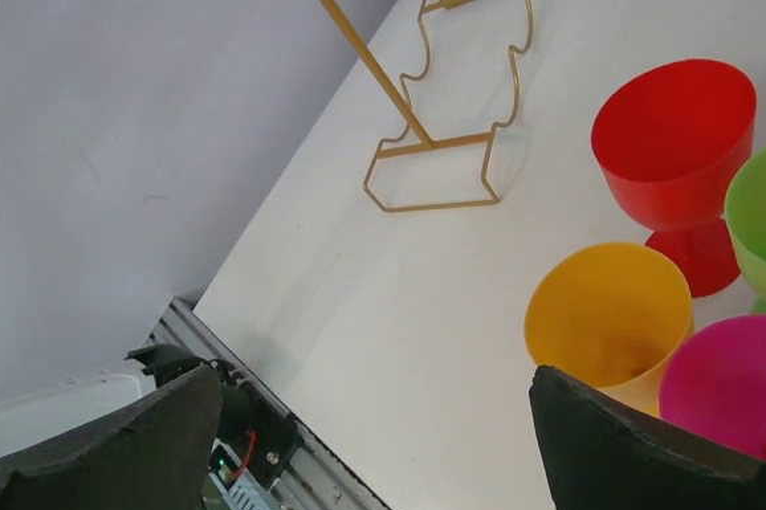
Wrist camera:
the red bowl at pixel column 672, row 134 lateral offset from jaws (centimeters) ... right: 19.2
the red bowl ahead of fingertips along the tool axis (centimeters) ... 21.8
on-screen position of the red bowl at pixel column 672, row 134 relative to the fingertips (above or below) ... above
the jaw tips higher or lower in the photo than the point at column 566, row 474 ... higher
